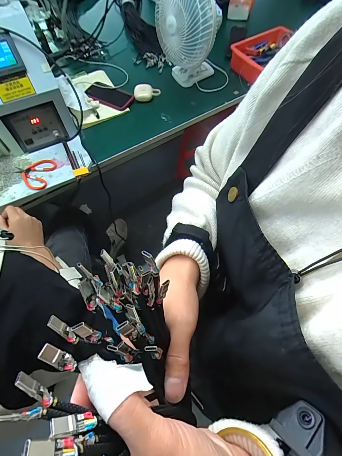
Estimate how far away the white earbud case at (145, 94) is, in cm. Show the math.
Edges: (133, 93), (160, 93)
True size across the line of sight ~ 9.0 cm
Size in pixels = 160 - 133 = 27 px
Focal length ~ 250 px
Depth = focal length * true size / size in pixels = 250 * 9.0 / 27 = 83.3 cm
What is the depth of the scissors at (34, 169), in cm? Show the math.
Edges: (17, 168), (57, 168)
True size across the line of sight ~ 10.8 cm
Size in pixels = 57 - 17 = 40 px
Depth = focal length * true size / size in pixels = 250 * 10.8 / 40 = 67.5 cm
